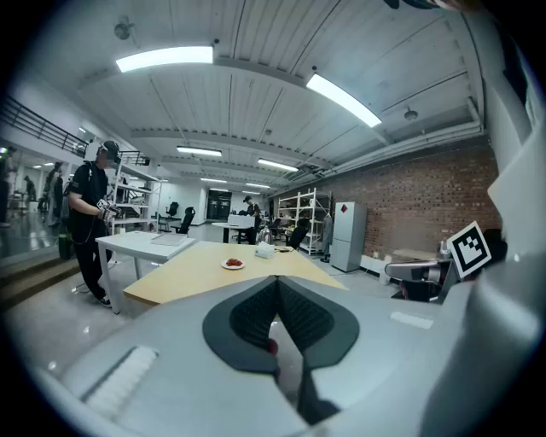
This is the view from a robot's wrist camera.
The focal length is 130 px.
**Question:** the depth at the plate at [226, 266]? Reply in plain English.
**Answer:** The camera is 0.71 m from the plate at [226, 266].

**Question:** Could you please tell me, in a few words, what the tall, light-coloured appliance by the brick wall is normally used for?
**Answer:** Keeping food and drinks cold

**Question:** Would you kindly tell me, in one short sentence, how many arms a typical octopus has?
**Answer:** A typical octopus has eight arms.

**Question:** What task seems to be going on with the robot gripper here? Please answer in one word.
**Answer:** Manipulation

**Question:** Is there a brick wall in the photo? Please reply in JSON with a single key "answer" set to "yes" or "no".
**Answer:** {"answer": "yes"}

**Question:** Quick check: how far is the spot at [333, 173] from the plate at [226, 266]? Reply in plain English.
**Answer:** Close to 3.78 m.

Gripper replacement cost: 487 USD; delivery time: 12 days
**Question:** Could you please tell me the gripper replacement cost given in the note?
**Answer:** The gripper replacement cost is 487 USD.

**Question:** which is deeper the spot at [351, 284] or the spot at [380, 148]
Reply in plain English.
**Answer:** The spot at [380, 148] is further.

